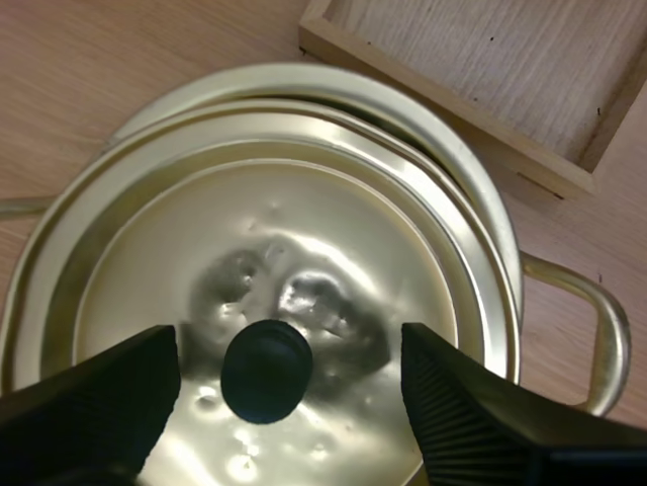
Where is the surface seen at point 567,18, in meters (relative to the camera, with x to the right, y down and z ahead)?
(0.118, -0.110, 0.193)

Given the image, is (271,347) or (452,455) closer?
(452,455)

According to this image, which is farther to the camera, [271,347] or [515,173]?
[515,173]

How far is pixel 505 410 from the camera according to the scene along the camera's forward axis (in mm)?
69

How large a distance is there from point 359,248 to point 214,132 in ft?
0.20

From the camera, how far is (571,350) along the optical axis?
0.21 metres

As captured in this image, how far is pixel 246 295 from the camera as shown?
138 millimetres

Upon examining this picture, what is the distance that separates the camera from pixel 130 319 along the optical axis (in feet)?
0.45

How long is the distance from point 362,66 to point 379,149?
7.0cm

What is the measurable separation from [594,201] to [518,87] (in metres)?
0.07

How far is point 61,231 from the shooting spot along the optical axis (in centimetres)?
12.6

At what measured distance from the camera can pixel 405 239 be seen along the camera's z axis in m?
0.14

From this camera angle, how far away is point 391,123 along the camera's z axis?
0.13m

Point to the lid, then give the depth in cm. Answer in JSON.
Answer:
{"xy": [303, 253], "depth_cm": 13.8}

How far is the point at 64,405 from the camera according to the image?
0.251 feet

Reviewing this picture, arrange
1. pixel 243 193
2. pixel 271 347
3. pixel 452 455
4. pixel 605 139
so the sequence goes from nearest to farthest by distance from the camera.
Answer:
pixel 452 455 → pixel 271 347 → pixel 243 193 → pixel 605 139

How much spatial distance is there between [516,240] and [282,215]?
3.19 inches

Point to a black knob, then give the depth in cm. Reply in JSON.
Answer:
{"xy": [267, 370], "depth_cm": 11.7}

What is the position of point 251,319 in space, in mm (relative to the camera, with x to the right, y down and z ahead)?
(-28, 28, 137)
